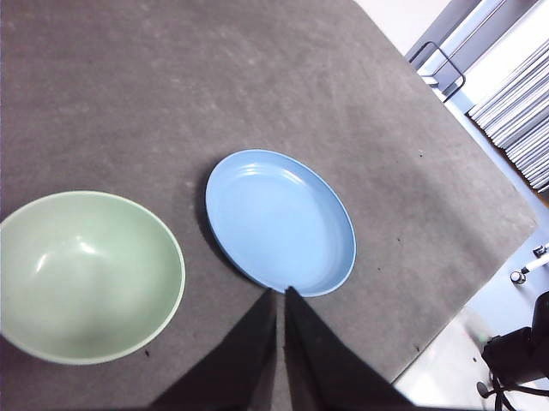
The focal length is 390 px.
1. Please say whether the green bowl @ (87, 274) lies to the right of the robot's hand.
no
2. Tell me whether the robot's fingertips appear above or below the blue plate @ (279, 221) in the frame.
In the frame, the robot's fingertips are below the blue plate @ (279, 221).
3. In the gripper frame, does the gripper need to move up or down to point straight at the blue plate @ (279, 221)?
Go down.
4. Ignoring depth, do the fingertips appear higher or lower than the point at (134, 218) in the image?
In the image, the fingertips appear lower than the point at (134, 218).
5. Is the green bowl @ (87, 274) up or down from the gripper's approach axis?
The gripper should go down.
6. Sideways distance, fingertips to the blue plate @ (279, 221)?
Close to 0.3 centimetres left.
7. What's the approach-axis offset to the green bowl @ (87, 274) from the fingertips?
Roughly 19.0 centimetres ahead of the tips.
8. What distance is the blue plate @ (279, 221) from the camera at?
About 47.2 centimetres.
